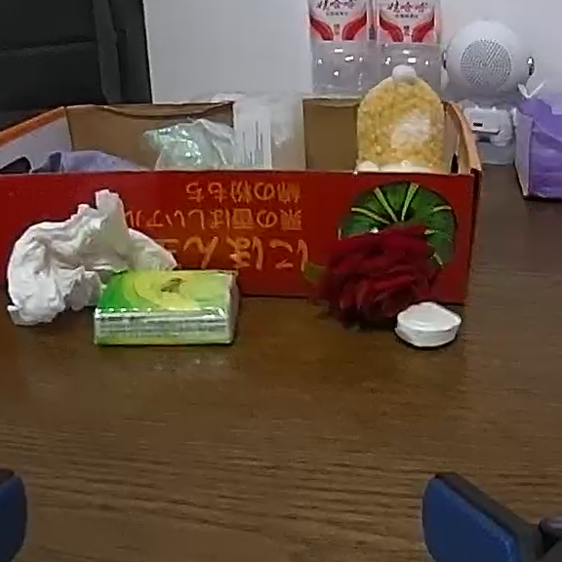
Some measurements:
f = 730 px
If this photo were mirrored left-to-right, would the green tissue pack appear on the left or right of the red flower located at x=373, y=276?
Right.
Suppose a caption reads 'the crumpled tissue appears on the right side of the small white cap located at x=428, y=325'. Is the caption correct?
No.
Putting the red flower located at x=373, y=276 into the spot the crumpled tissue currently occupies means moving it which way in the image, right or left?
Left.
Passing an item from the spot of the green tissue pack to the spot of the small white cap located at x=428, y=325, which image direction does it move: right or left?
Right.
